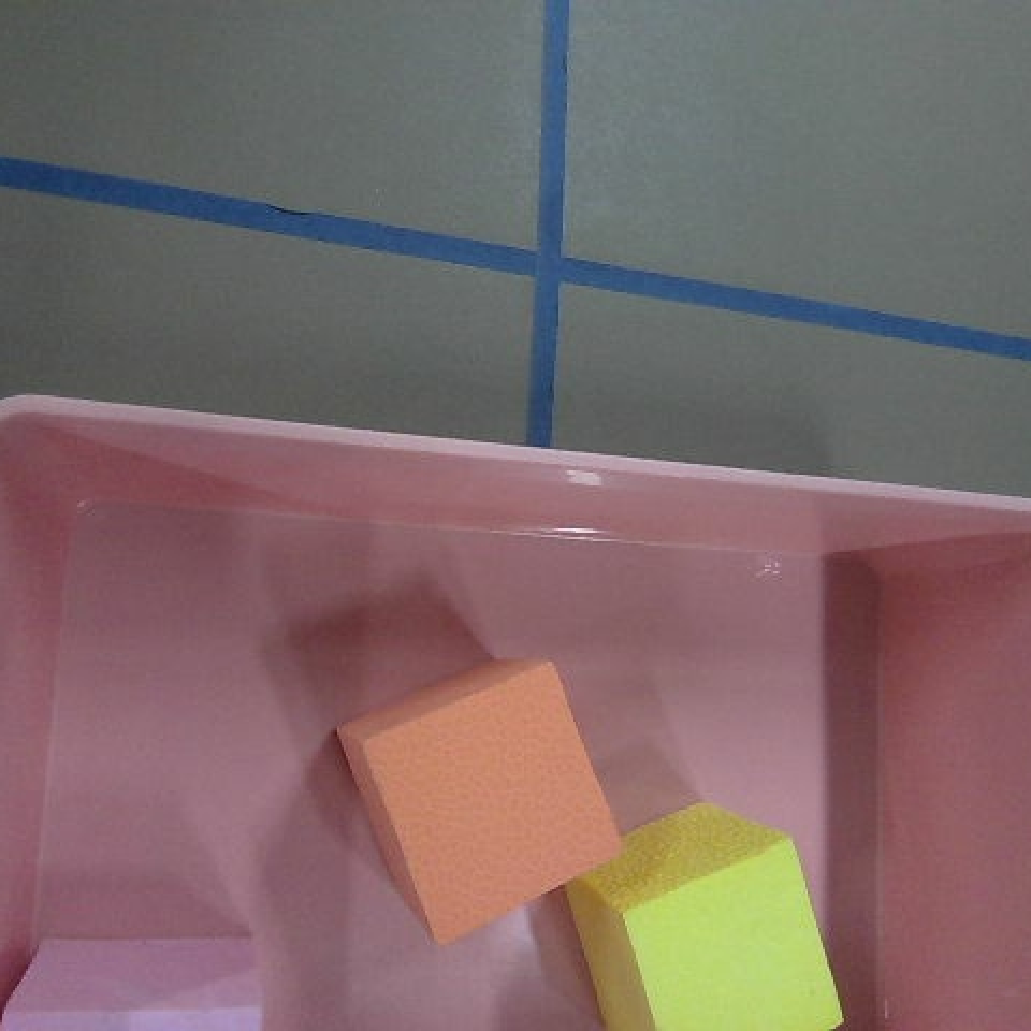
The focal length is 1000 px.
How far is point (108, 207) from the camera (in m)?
0.332
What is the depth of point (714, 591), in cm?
38.5
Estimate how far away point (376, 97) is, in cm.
36.6
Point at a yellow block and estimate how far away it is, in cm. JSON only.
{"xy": [701, 939], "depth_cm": 30.5}
